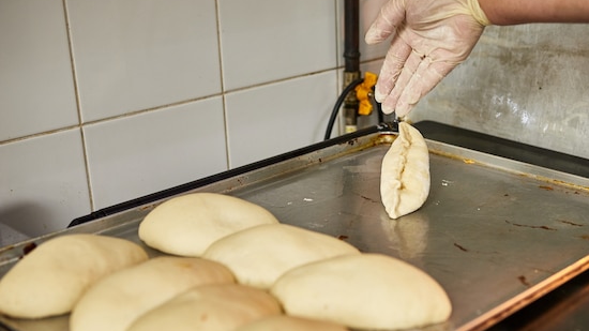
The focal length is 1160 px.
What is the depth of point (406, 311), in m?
0.976
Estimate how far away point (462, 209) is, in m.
1.206
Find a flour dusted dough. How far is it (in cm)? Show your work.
Pixel: (363, 292)
Edge pixels: (273, 286), (449, 301)
Size in pixels = sqrt((449 - 273)**2 + (301 - 286)**2) = 177 px
Actual size ~ 15.0 cm
Distance = focal length * actual size / size in pixels = 1160 * 15.0 / 177 = 98.3 cm
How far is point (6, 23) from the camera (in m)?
1.181
